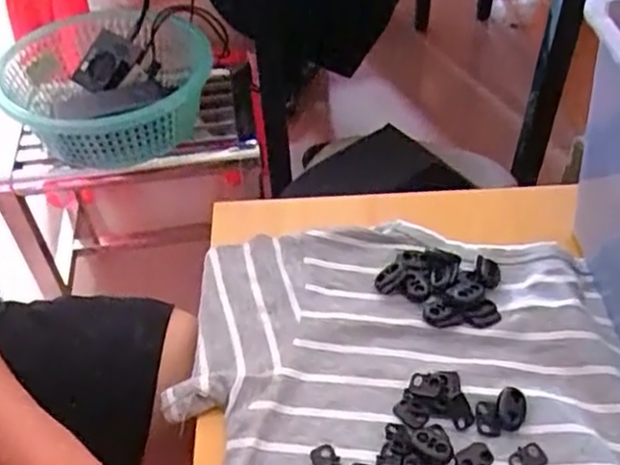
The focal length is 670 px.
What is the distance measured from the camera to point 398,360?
0.36 meters

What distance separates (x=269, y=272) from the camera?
0.40 meters

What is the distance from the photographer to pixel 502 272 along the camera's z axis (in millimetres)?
395

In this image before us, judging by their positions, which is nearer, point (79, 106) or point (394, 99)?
point (79, 106)

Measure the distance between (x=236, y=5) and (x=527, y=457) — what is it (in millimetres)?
938

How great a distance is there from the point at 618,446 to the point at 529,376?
54mm

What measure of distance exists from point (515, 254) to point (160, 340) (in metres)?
0.22

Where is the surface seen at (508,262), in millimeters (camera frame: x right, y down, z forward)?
(120, 18, 398)

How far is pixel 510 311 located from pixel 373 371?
8.6cm

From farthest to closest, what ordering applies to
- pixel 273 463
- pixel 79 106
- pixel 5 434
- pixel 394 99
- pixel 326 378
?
pixel 394 99 → pixel 79 106 → pixel 326 378 → pixel 273 463 → pixel 5 434

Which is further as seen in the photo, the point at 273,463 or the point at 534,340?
the point at 534,340

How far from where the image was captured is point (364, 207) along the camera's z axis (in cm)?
45.7

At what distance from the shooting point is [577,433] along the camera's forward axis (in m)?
0.32

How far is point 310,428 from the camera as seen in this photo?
1.095ft

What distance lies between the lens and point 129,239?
1078 millimetres

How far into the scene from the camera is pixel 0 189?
0.79m

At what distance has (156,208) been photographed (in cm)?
153.0

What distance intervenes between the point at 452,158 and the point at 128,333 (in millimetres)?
521

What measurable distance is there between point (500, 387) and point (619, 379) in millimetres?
62

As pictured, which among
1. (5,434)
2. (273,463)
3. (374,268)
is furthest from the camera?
(374,268)

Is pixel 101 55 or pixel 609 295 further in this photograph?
pixel 101 55

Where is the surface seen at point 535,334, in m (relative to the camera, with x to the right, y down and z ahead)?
(0.124, 0.056, 0.360)

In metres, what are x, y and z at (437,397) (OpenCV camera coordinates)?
(0.065, 0.084, 0.334)
